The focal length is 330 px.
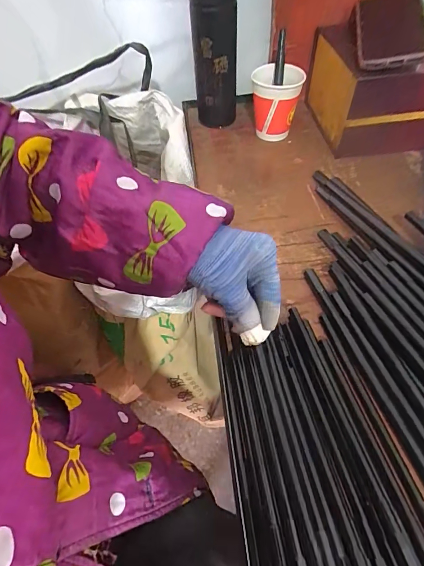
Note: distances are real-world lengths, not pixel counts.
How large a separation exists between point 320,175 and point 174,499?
0.436 meters

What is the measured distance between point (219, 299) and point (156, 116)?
41.8cm

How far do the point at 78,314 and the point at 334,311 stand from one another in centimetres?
39.2

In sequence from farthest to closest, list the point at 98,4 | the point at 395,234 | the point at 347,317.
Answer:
1. the point at 98,4
2. the point at 395,234
3. the point at 347,317

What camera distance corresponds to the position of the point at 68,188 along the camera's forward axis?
0.261m

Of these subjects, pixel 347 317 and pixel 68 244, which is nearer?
pixel 68 244

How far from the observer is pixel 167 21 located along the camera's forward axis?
1.716 ft

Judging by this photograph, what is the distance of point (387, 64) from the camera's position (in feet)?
1.289

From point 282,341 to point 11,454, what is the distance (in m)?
0.218

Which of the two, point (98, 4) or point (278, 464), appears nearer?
point (278, 464)

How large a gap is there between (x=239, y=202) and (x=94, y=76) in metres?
0.303

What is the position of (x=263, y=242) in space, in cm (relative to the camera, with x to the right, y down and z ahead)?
(4.1, -3.3, 26.1)

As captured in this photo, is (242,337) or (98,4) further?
(98,4)

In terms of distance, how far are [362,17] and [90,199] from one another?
478 millimetres

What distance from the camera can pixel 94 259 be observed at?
27.1cm

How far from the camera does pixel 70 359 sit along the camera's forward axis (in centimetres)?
55.1

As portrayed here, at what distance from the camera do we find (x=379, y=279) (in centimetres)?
33.6

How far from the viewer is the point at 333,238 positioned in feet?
1.213

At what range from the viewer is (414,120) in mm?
453

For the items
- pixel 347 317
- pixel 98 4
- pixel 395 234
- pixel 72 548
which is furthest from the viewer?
pixel 98 4

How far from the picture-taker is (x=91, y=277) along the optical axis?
29.1 cm

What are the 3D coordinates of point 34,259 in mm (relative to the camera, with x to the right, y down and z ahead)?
(-173, -23, 318)

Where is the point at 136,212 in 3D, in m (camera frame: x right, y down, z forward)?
(-0.056, -0.053, 0.244)
